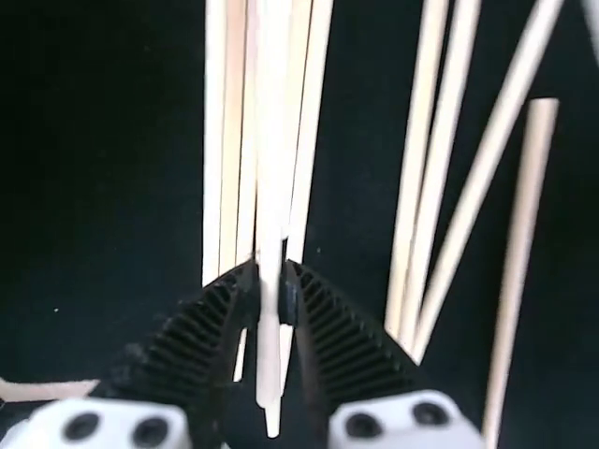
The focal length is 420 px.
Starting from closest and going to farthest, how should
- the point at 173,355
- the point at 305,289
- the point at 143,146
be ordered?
the point at 173,355
the point at 305,289
the point at 143,146

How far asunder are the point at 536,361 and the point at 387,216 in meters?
0.09

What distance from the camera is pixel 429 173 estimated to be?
14.4 cm

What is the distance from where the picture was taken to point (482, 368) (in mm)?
176

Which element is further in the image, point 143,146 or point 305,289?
point 143,146

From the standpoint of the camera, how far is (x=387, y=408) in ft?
0.25

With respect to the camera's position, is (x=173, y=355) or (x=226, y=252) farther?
(x=226, y=252)

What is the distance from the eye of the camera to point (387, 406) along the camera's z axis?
0.255 feet

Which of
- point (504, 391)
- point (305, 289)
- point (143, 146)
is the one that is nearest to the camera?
point (305, 289)

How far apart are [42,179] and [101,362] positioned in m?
0.07

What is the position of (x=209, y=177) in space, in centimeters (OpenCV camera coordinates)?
(-2.8, -1.4, 14.2)

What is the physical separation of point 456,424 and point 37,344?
15.6cm

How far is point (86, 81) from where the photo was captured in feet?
0.43

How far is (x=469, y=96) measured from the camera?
5.42 inches

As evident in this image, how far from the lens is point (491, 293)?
0.16m

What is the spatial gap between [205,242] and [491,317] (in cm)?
11.5

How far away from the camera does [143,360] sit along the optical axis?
0.296 feet

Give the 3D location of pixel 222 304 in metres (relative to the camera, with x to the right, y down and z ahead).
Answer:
(-0.019, 0.022, 0.109)

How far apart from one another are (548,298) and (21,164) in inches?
7.75

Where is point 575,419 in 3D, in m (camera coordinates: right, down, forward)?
(0.126, 0.090, 0.189)

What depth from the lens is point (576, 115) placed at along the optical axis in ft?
0.46

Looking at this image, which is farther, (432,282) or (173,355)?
(432,282)

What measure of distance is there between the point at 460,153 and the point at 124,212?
116 mm
